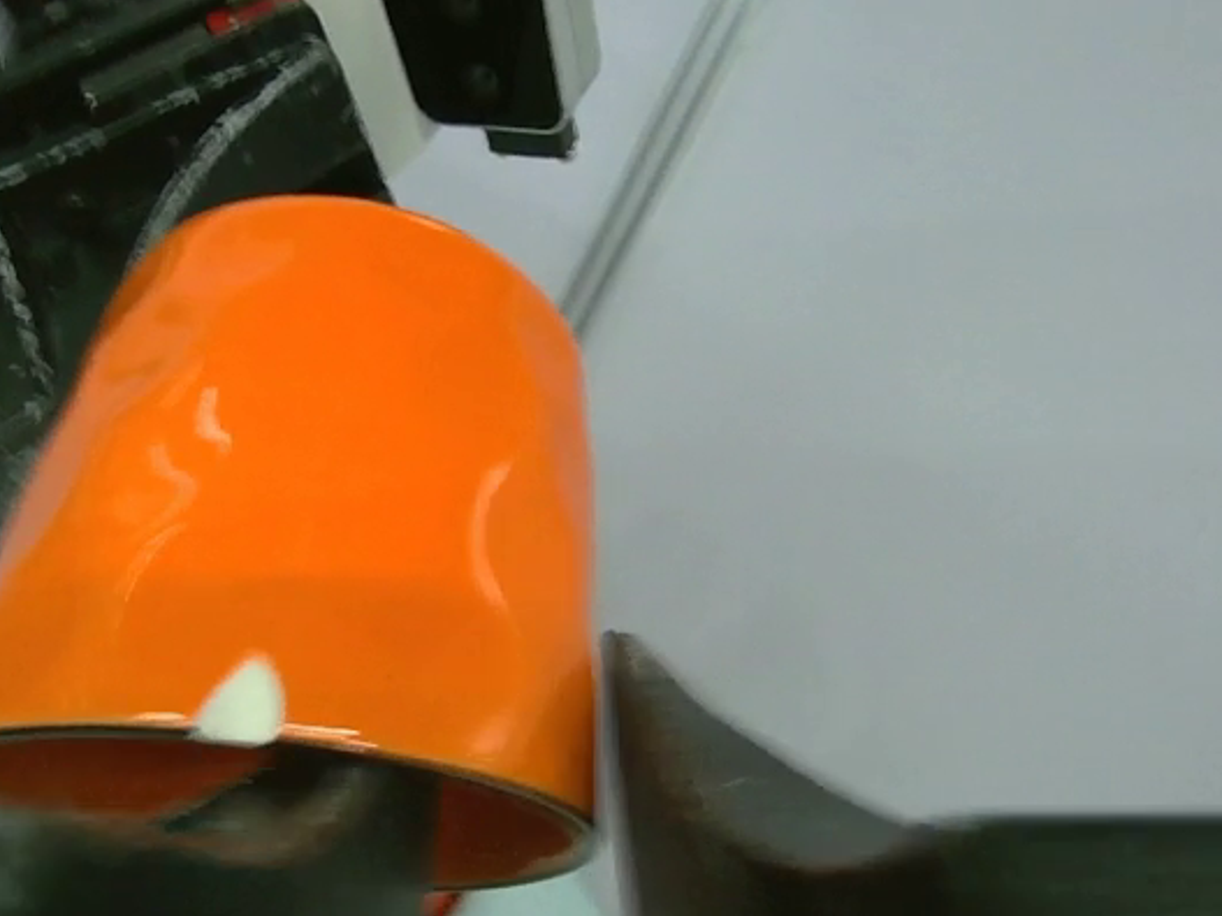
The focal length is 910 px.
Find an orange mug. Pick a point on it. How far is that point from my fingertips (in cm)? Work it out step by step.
Where the fingertips would meet: pixel (520, 653), depth ~ 14.9 cm
Orange mug: pixel (302, 520), depth ~ 10.2 cm
Forward = object depth - fingertip depth = 10.2 - 14.9 = -4.7 cm
Right of the fingertips ~ -2.4 cm
Down from the fingertips ~ -2.0 cm
Distance = sqrt(forward**2 + right**2 + down**2) = sqrt((-4.7)**2 + (-2.4)**2 + (-2.0)**2) = 5.6 cm
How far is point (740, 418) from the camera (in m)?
0.69
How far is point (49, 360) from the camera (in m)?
0.17
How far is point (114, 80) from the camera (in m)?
0.18
